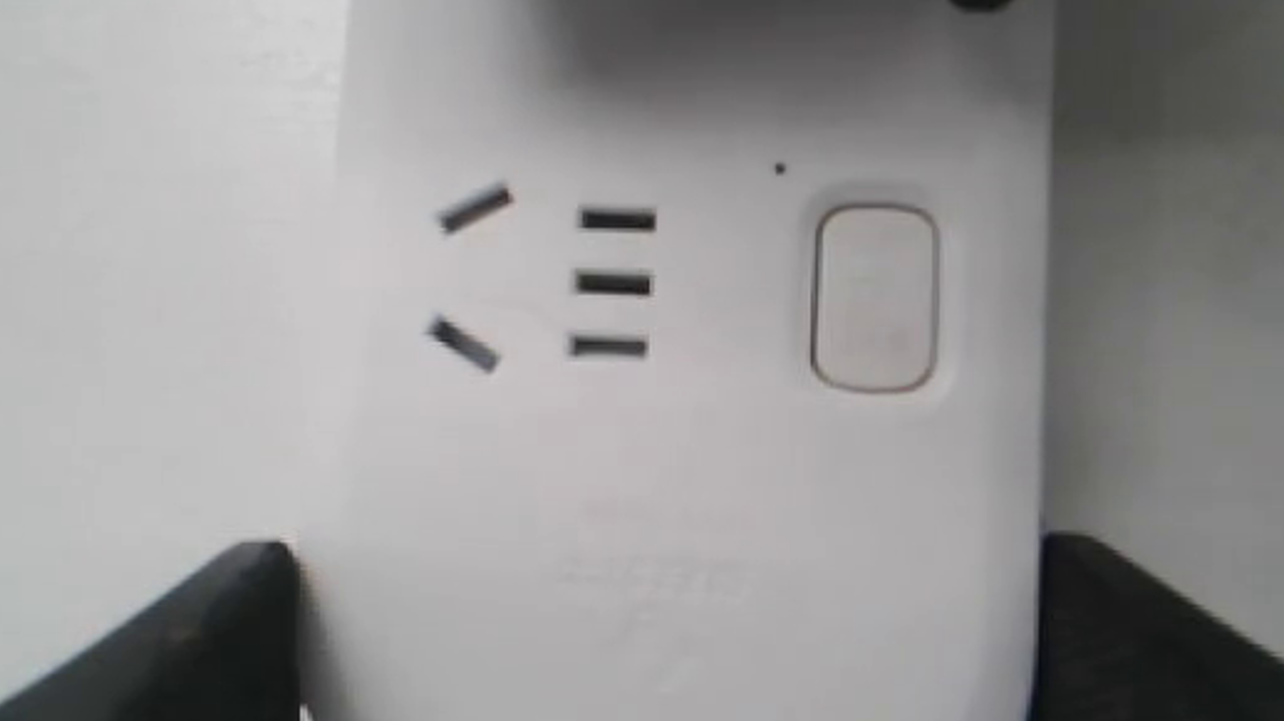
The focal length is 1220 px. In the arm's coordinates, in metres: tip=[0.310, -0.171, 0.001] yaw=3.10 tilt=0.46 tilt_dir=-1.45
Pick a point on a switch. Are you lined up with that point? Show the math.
Switch: pixel (873, 318)
Spot straight below the gripper: (668, 677)
Offset right in the picture ≈ 0.020 m
Offset up in the picture ≈ 0.034 m
Picture right, in the arm's axes = (cos(yaw), sin(yaw)) = (cos(3.10), sin(3.10)) = (-0.999, 0.042)
Picture up, in the arm's axes = (-sin(yaw), cos(yaw)) = (-0.042, -0.999)
Move = offset right * picture right + offset up * picture up = 0.020 * (-0.999, 0.042) + 0.034 * (-0.042, -0.999) = (-0.021, -0.033) m
Target = tip + move = (0.310, -0.171) + (-0.021, -0.033) = (0.289, -0.204) m
Distance to move = sqrt((-0.021)^2 + (-0.033)^2) = 0.039 m
Lined up (within 0.02 m)? 0.039 >= 0.02, so no
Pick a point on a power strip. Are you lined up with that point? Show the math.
Power strip: pixel (670, 536)
Spot straight below the gripper: (668, 677)
Offset right in the picture ≈ 0.000 m
Offset up in the picture ≈ 0.014 m
Picture right, in the arm's axes = (cos(yaw), sin(yaw)) = (cos(3.10), sin(3.10)) = (-0.999, 0.042)
Picture up, in the arm's axes = (-sin(yaw), cos(yaw)) = (-0.042, -0.999)
Move = offset right * picture right + offset up * picture up = 0.000 * (-0.999, 0.042) + 0.014 * (-0.042, -0.999) = (-0.001, -0.014) m
Target = tip + move = (0.310, -0.171) + (-0.001, -0.014) = (0.309, -0.185) m
Distance to move = sqrt((-0.001)^2 + (-0.014)^2) = 0.014 m
Lined up (within 0.02 m)? 0.014 < 0.02, so yes
